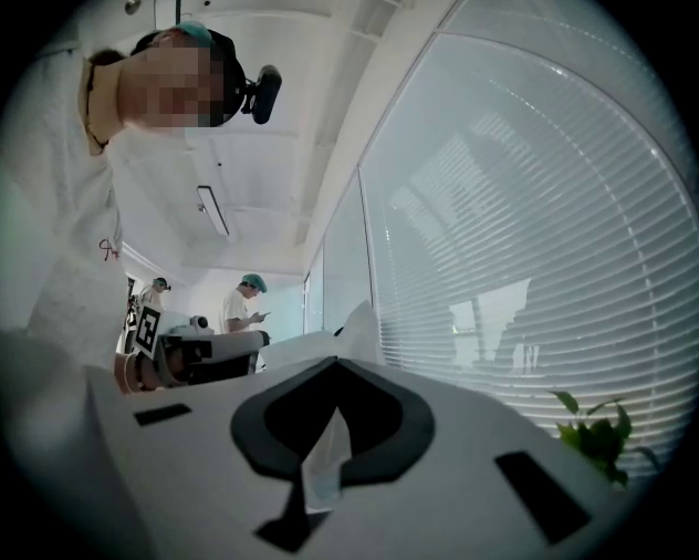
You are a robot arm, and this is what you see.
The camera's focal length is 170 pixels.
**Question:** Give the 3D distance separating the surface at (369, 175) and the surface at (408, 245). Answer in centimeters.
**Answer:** Roughly 67.8 cm.

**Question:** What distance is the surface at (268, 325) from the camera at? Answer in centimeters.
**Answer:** It's roughly 334.0 cm from the lens.

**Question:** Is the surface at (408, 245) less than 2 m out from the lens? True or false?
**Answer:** true

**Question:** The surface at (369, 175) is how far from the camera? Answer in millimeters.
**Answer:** 1032 mm.

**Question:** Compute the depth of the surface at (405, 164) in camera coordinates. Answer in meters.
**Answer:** Estimated at 0.690 m.

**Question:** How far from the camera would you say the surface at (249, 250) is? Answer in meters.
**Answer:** That's 3.646 m.

